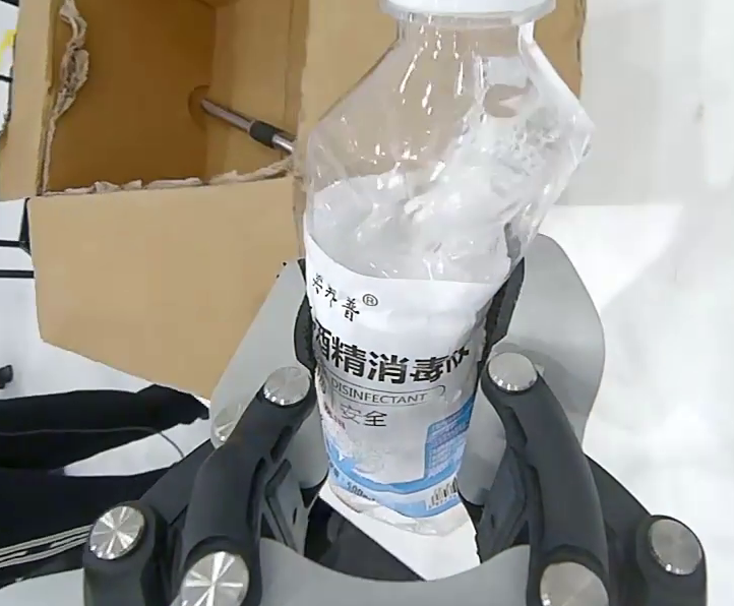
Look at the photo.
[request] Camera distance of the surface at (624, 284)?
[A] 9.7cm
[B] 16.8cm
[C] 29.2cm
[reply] [C]
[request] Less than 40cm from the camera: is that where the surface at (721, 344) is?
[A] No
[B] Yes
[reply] [B]
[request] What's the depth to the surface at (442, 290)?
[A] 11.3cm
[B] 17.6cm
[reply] [A]
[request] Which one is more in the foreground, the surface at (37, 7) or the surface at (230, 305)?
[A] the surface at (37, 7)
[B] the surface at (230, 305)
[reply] [B]
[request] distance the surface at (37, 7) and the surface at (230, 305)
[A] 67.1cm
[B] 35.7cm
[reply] [B]
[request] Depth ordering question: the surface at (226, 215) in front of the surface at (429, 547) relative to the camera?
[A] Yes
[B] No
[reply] [A]
